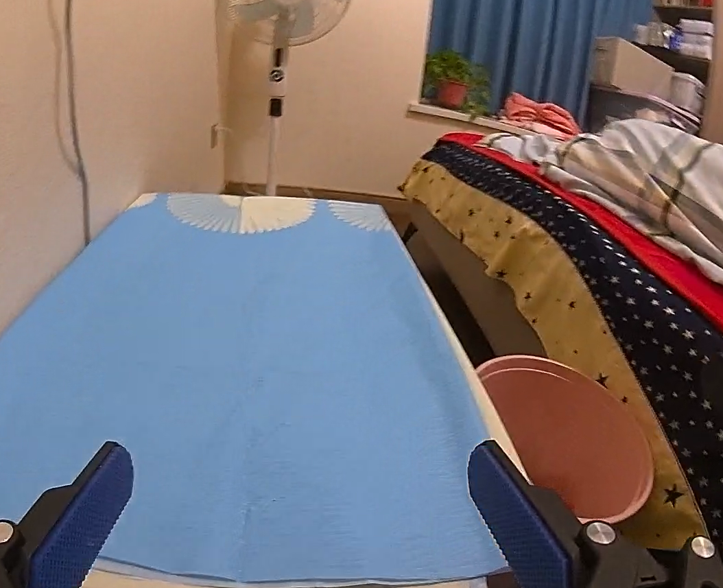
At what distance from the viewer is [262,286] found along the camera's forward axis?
487 mm

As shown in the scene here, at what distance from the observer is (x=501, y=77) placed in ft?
7.117

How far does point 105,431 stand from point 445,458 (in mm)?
258

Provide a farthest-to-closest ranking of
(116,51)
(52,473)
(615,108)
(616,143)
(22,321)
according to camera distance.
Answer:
(615,108)
(616,143)
(116,51)
(22,321)
(52,473)

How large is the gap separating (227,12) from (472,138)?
2.869 feet

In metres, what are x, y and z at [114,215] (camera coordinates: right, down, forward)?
(-0.399, -0.137, 0.602)

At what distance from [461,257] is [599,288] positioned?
0.504 meters

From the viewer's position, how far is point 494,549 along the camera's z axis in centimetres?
23.4

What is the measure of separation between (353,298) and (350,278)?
1.93 inches

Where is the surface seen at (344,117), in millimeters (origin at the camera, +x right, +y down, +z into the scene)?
(-55, -730, 1646)

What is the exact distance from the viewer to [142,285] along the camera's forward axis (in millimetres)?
440

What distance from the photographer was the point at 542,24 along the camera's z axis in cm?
201.6

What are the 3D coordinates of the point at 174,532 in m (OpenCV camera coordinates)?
(-0.110, 0.145, 0.208)

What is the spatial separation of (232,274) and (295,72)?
1332 mm

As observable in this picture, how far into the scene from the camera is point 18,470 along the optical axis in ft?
0.660

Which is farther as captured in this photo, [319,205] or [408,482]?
[319,205]

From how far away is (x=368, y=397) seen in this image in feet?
1.142

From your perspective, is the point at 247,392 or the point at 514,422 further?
the point at 514,422

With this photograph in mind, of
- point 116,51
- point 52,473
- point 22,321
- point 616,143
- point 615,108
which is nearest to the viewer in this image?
point 52,473

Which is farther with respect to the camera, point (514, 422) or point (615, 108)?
point (615, 108)

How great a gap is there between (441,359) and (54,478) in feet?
1.145

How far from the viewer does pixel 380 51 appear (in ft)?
4.995

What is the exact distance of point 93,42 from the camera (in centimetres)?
41.2
